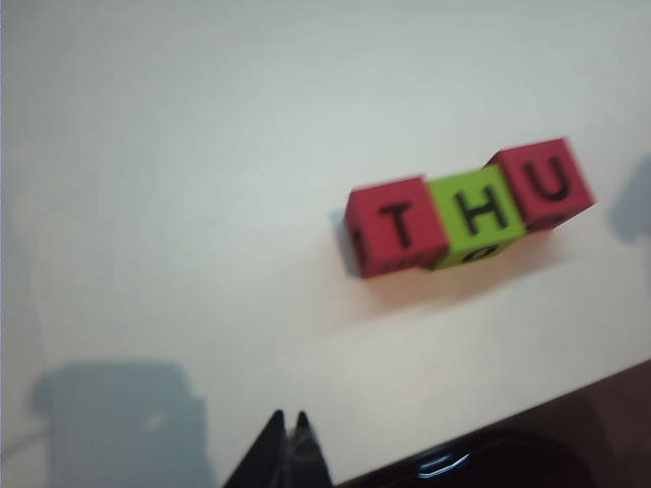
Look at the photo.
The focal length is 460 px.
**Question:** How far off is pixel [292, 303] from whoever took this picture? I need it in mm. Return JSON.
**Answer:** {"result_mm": 318}

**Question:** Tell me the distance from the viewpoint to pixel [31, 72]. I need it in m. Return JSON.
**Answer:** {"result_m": 0.36}

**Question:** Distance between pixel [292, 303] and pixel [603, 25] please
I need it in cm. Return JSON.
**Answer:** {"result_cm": 37}

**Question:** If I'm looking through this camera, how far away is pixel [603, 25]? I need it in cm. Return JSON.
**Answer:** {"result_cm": 41}

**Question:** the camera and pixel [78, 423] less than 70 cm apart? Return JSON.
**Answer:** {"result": true}

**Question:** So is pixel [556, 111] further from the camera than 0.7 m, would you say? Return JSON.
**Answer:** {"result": false}

